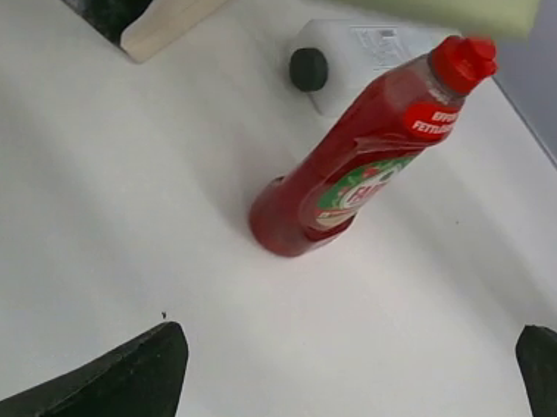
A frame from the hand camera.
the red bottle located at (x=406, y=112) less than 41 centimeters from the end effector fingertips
Yes.
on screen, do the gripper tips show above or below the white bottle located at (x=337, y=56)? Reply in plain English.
The gripper tips appear below the white bottle located at (x=337, y=56) in the photo.
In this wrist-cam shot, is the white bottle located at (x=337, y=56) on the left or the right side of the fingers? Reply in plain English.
Measured against the claw, the white bottle located at (x=337, y=56) lies left.
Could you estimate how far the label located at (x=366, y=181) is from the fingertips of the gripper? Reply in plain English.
Distance from the fingertips to the label located at (x=366, y=181): 22.3 centimeters.
